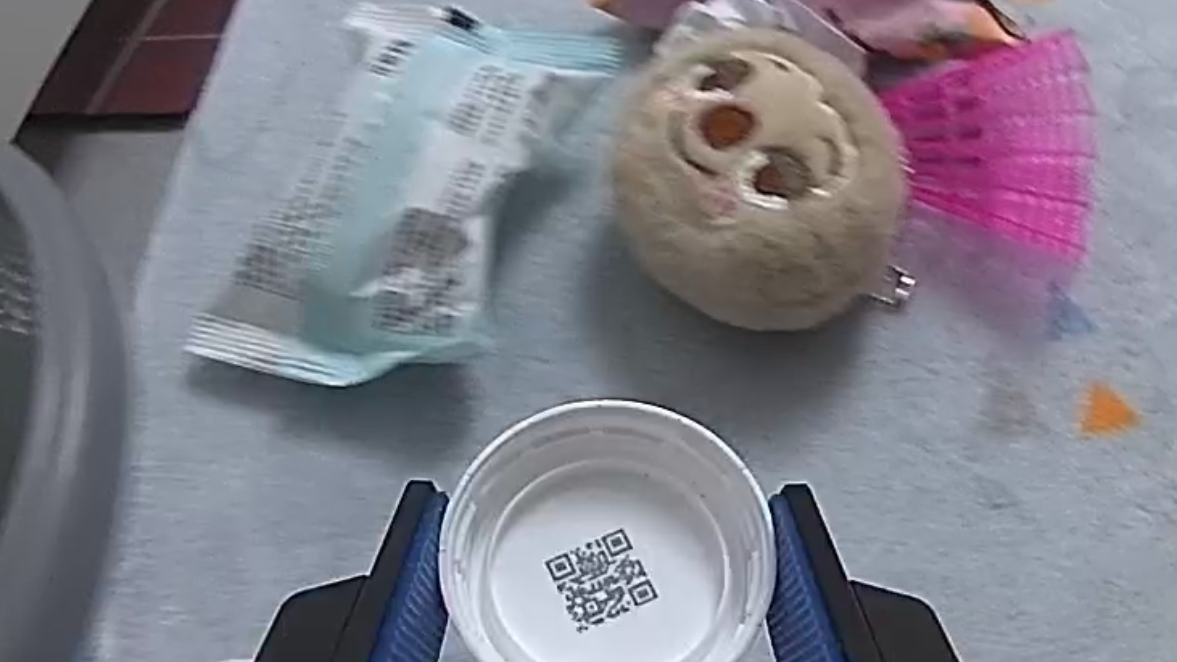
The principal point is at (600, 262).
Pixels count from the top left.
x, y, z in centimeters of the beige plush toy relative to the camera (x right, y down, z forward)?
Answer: 3.0, -1.8, 20.5
